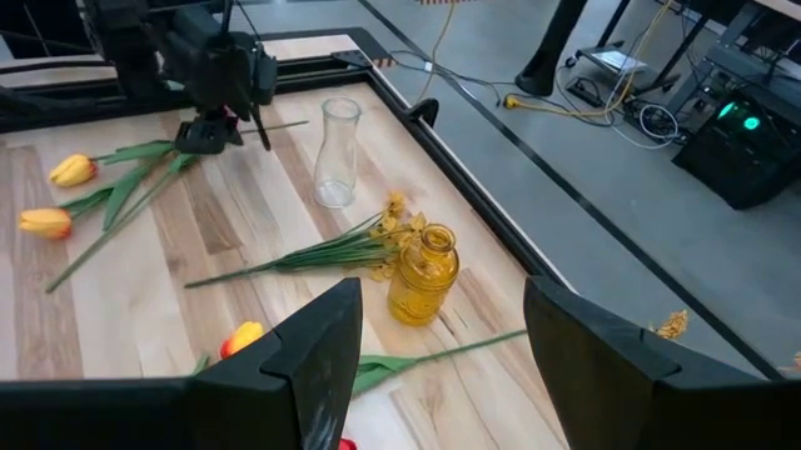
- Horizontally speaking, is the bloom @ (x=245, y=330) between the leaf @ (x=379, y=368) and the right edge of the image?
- no
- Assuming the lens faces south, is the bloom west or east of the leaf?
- east
